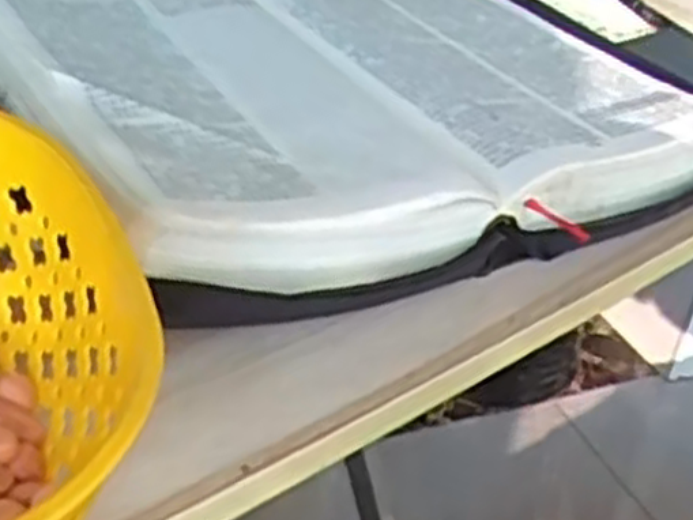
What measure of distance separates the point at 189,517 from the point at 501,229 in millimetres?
180

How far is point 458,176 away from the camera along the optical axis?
0.397 meters

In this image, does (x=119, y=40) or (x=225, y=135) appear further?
(x=119, y=40)

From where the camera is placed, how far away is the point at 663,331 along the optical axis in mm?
1142

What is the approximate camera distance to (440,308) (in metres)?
0.387

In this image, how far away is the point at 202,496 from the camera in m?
0.301

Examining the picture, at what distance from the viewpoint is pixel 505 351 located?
14.94 inches

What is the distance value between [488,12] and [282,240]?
0.915ft

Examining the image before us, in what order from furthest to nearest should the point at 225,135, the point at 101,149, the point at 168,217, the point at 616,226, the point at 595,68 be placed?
1. the point at 595,68
2. the point at 616,226
3. the point at 225,135
4. the point at 101,149
5. the point at 168,217

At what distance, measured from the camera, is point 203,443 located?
1.036ft

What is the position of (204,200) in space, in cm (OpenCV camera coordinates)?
(-4.8, -2.0, 34.3)

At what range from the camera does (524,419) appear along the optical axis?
42.58 inches

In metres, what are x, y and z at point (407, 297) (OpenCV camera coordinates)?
(0.023, 0.014, 0.382)

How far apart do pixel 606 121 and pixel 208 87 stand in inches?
7.08

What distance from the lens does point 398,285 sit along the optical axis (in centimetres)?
38.5

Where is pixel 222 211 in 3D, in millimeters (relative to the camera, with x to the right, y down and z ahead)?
(-41, -16, 337)

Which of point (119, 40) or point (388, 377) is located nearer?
point (388, 377)

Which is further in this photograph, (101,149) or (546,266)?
(546,266)

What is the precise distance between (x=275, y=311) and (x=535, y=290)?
0.126m

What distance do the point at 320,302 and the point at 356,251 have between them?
0.101 ft

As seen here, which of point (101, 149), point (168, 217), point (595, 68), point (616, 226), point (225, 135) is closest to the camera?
point (168, 217)

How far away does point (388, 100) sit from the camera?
1.498ft

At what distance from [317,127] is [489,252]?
0.281ft
